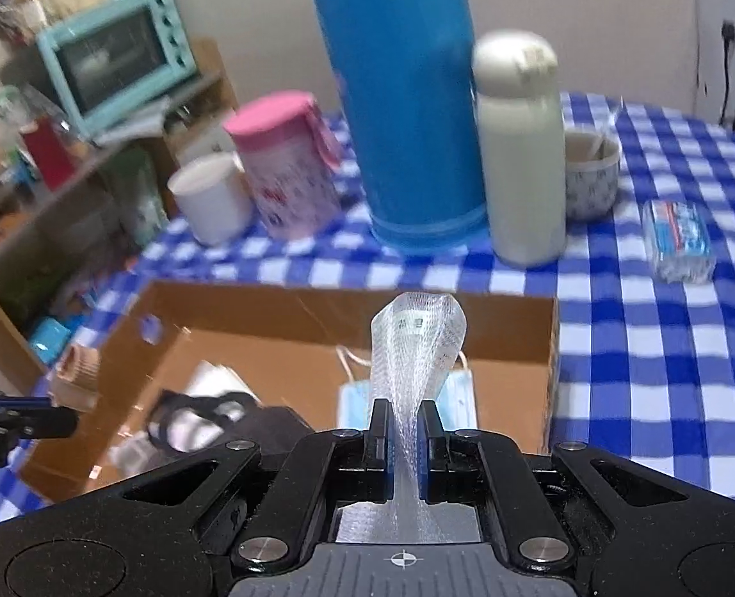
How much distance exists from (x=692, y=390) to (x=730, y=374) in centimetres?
3.6

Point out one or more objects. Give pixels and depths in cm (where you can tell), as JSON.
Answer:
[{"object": "white mesh cloth", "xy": [419, 347]}, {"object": "small patterned bowl", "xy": [593, 175], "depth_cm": 37.5}]

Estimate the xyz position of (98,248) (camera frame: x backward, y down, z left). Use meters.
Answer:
(-1.099, -0.127, 0.701)

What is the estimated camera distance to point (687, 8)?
0.712 metres

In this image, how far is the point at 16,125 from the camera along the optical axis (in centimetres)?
85.1

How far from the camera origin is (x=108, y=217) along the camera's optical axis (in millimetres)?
1101

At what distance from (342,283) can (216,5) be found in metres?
1.090

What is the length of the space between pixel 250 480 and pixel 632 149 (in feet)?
1.893

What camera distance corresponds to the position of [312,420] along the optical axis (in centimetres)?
32.9

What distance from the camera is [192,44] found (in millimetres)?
1168

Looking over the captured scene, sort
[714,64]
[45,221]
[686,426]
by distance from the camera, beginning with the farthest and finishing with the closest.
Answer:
[45,221] > [714,64] > [686,426]

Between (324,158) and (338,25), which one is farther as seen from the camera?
(324,158)

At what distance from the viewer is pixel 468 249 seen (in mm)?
429

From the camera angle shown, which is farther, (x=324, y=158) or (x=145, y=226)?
(x=145, y=226)

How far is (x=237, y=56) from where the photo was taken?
3.890ft

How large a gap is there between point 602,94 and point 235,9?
955 millimetres

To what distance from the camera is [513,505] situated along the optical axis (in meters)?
0.066

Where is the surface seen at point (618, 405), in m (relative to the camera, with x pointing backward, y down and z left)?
(-0.276, 0.071, -0.162)
